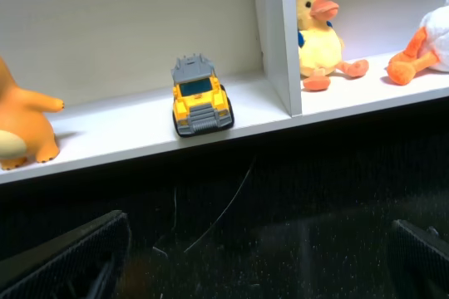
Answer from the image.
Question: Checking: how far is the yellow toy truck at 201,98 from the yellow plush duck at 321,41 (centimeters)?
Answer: The 3D distance between the yellow toy truck at 201,98 and the yellow plush duck at 321,41 comes to 17.9 centimeters.

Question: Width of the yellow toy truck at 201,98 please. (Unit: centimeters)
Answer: The yellow toy truck at 201,98 has a width of 5.3 centimeters.

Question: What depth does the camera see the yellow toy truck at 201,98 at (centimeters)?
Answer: The yellow toy truck at 201,98 is at a depth of 27.2 centimeters.

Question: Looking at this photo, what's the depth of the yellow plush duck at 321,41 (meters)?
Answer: From the viewpoint of this photo, the yellow plush duck at 321,41 is 0.341 meters away.

